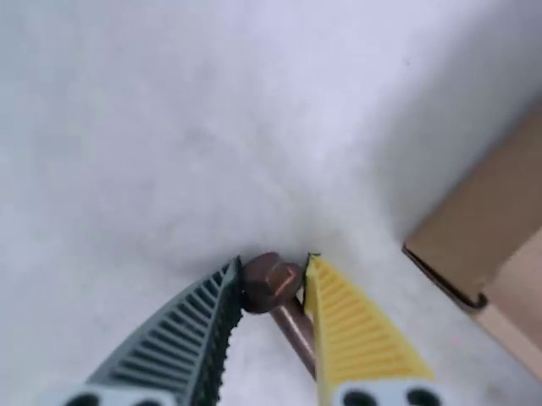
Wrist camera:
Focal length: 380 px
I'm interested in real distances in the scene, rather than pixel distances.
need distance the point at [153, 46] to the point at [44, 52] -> Around 2.8 centimeters.
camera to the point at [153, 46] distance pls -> 10.3 centimeters, roughly.
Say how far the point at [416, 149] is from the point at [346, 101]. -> Best guess: 2.7 centimeters.
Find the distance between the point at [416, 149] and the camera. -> Close to 11.8 centimeters.
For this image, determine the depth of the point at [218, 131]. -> Close to 11.0 centimeters.
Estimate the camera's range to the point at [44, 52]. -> Close to 10.1 centimeters.
